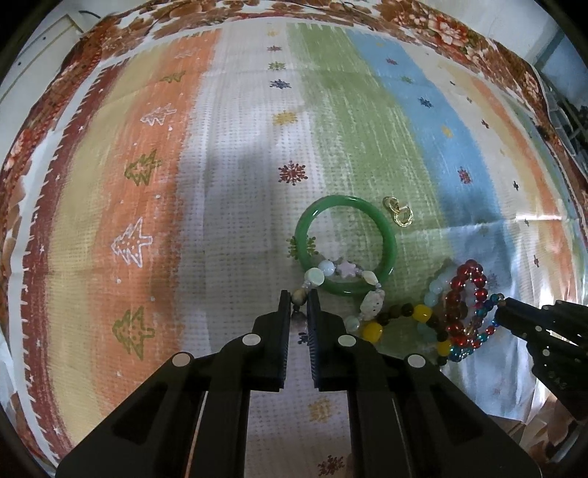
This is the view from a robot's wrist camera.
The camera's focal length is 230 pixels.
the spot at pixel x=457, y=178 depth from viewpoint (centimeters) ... 19.0
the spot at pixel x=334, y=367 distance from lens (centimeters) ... 6.8
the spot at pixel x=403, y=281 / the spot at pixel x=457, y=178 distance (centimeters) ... 13.7
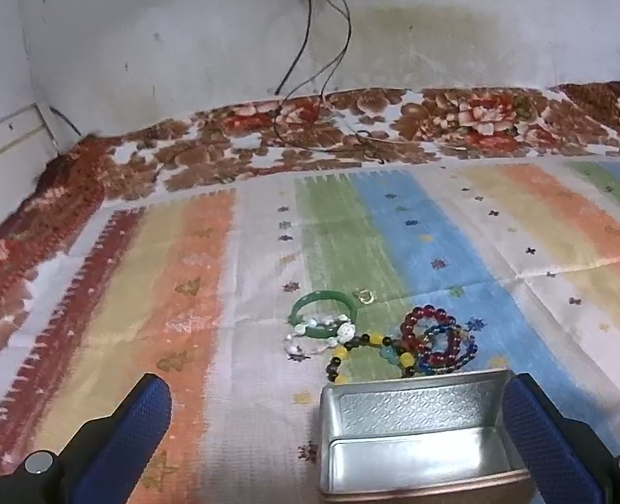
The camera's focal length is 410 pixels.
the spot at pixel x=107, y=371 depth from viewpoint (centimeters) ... 39.6
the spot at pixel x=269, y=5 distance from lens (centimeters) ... 103.7
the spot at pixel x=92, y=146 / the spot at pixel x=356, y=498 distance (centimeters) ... 119.2
